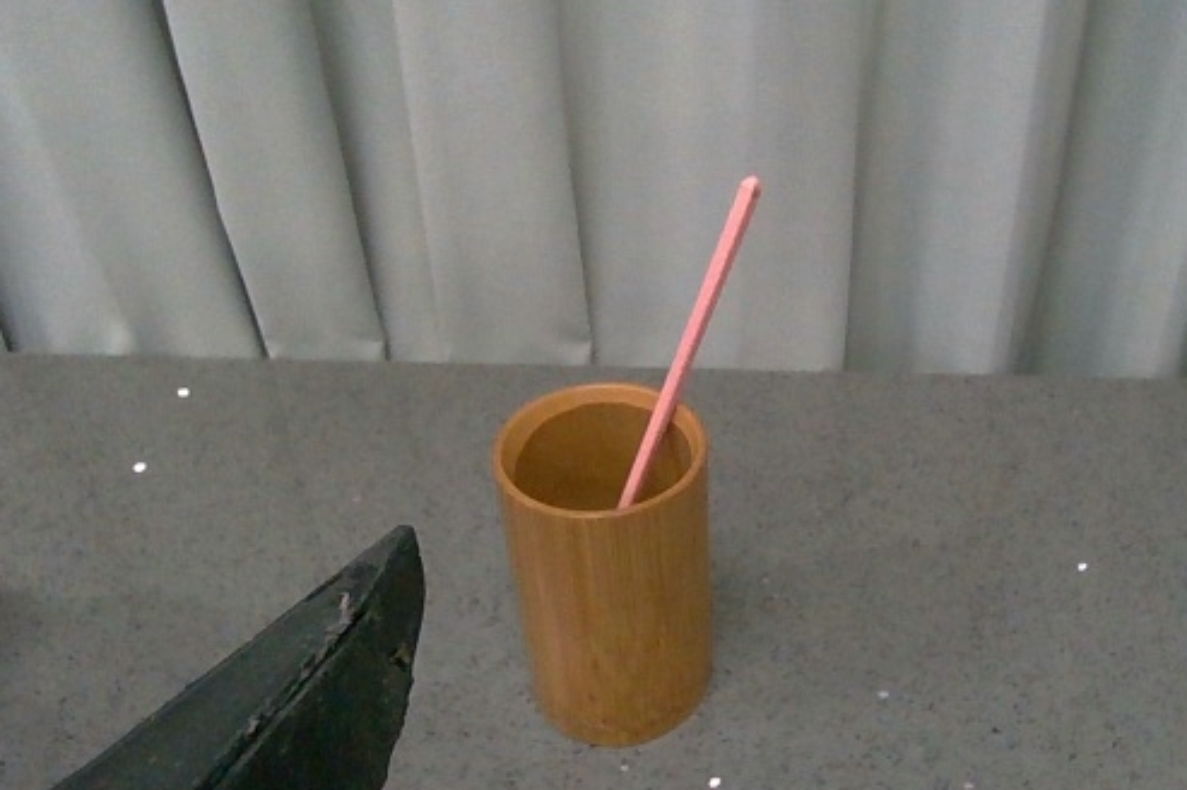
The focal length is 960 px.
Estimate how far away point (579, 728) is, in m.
0.397
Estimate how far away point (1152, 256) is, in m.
0.616
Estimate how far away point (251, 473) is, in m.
0.549
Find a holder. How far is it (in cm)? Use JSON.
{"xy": [605, 567], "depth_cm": 34.5}
